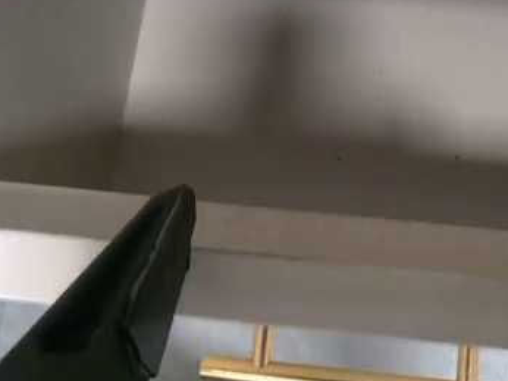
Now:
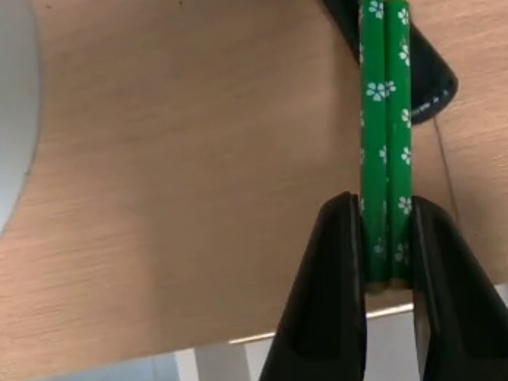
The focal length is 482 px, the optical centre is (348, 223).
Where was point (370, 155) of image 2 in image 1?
out of view
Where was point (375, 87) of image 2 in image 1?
out of view
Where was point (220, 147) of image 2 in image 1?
out of view
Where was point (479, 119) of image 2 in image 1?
out of view
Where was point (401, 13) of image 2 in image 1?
out of view
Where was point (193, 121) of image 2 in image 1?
out of view
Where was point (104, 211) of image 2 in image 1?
out of view
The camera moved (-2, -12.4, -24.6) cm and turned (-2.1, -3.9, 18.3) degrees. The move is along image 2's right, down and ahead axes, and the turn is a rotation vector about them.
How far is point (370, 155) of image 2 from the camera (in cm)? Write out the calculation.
In image 1: out of view, so can't triangulate
Depth ≈ 12.3 cm
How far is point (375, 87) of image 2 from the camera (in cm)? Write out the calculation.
In image 1: out of view, so can't triangulate
Depth ≈ 12.7 cm
